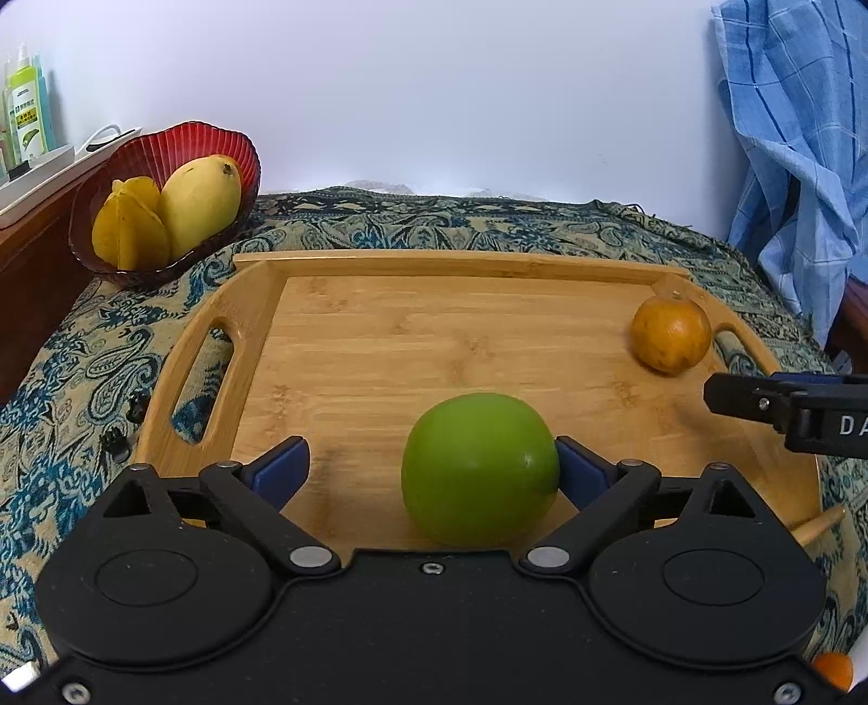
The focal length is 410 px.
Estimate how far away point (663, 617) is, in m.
0.04
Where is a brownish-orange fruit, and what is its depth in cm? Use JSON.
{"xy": [670, 329], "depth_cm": 21.2}
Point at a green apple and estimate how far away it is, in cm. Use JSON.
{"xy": [480, 470], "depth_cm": 12.3}
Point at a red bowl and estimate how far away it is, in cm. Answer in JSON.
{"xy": [149, 155], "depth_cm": 35.1}
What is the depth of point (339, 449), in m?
0.18
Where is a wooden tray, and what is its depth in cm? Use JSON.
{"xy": [348, 341], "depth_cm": 24.1}
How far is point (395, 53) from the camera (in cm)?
43.1
